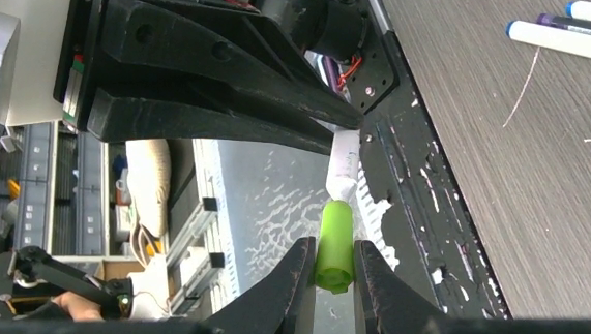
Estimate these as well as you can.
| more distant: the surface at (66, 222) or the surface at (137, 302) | The surface at (66, 222). |
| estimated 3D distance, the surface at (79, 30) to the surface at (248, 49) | 0.074 metres. |
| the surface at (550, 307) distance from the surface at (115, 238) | 3.609 metres. |
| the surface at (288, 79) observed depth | 0.222 metres. |
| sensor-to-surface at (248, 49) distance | 0.226 metres. |
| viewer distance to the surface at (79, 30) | 0.182 metres. |
